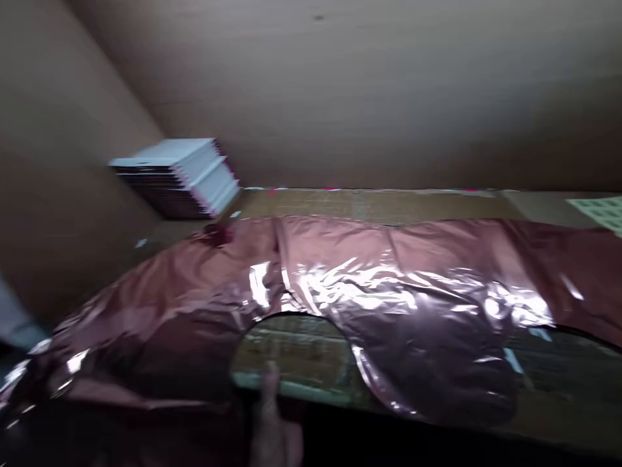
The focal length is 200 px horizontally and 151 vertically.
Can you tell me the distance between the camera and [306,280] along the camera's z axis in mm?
364

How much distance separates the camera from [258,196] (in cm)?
61.9

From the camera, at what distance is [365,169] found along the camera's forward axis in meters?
0.639

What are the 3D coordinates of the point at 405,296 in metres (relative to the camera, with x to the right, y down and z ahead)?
(0.153, 0.134, 0.330)

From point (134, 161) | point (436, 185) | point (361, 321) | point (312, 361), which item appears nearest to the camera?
point (312, 361)

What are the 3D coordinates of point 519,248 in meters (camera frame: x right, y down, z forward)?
(0.394, 0.037, 0.389)

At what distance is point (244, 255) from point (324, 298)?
0.201m

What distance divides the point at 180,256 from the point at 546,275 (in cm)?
68.0

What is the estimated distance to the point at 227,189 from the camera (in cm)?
58.2

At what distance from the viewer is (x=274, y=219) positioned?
0.508m

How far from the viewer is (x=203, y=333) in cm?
31.0

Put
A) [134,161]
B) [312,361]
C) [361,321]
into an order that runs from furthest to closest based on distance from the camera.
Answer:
1. [134,161]
2. [361,321]
3. [312,361]

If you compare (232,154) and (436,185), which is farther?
(436,185)

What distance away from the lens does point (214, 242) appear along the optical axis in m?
0.463

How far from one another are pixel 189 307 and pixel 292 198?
0.416 m

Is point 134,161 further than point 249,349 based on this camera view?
Yes

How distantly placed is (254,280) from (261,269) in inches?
1.13

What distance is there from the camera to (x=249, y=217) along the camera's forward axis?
1.742 feet

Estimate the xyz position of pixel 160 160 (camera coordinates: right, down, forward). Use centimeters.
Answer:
(-30.8, -19.8, 41.7)

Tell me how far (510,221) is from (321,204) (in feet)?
1.385

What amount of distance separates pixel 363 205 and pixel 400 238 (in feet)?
0.530

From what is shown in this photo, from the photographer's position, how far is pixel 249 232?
1.568 ft

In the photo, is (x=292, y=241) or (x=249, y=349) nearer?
(x=249, y=349)
